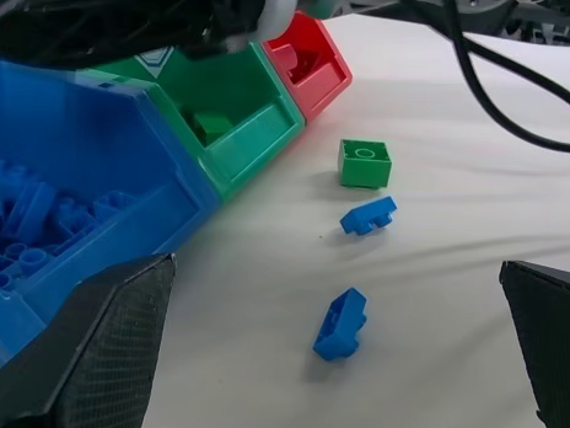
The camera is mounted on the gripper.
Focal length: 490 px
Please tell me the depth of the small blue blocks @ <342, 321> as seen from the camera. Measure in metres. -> 0.204 metres
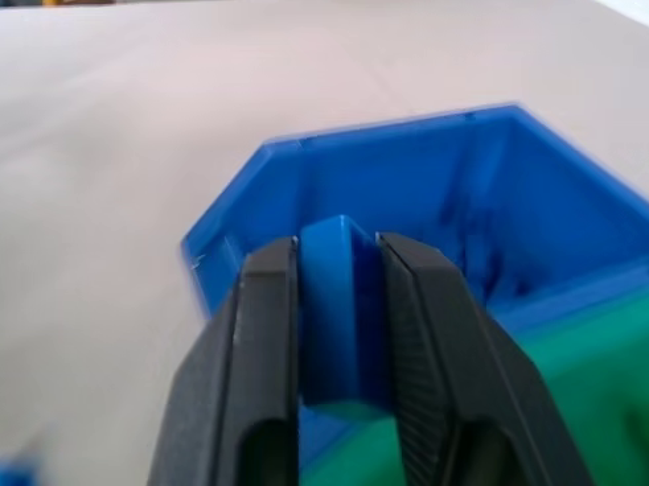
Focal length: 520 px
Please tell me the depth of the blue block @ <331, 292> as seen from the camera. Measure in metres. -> 0.083 metres
